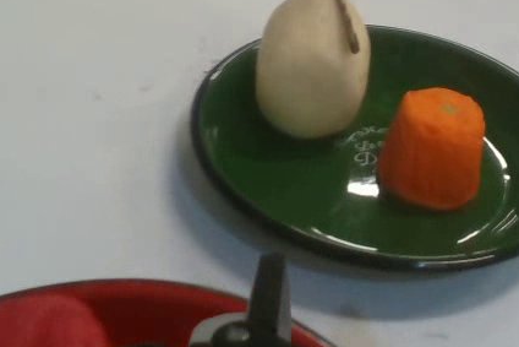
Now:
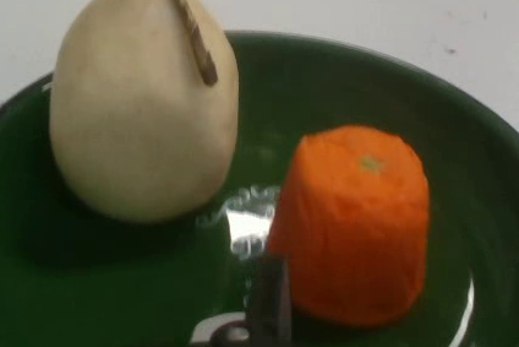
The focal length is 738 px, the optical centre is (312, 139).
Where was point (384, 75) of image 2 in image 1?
[468, 61]
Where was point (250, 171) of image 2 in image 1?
[370, 117]
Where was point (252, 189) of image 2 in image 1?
[371, 128]
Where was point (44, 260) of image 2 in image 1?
[246, 151]
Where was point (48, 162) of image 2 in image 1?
[248, 96]
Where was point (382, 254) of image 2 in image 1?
[450, 162]
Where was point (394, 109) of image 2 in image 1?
[473, 85]
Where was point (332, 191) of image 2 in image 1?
[422, 121]
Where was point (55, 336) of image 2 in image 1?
[254, 190]
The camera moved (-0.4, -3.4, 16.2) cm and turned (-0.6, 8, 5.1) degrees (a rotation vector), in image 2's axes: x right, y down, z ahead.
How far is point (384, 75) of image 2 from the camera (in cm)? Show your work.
In image 1: (468, 61)
Lens distortion: small
Corrected for the turn = (468, 61) rotated by (0.6, -8, -5.1) degrees = (355, 46)
Disparity in x = 355 - 384 = -29 px
Pixels from centre = 355 - 312 = 43 px
Depth = (focal length * move right - pixels from centre * move ahead) / disparity = (738 * (-0.4) - 43 * 16.2) / (-29) = (-295.2 - 696.6) / (-29) = -991.8 / (-29) = 34.2 cm
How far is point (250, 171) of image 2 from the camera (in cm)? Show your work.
In image 1: (370, 117)
Lens distortion: small
Corrected for the turn = (370, 117) rotated by (0.6, -8, -5.1) degrees = (264, 109)
Disparity in y = 109 - 171 = -62 px
Pixels from centre = 109 - 139 = -30 px
Depth = (focal length * move down - pixels from centre * move ahead) / disparity = (738 * (-3.4) - (-30) * 16.2) / (-62) = (-2509.2 - (-486)) / (-62) = -2023.2 / (-62) = 32.6 cm
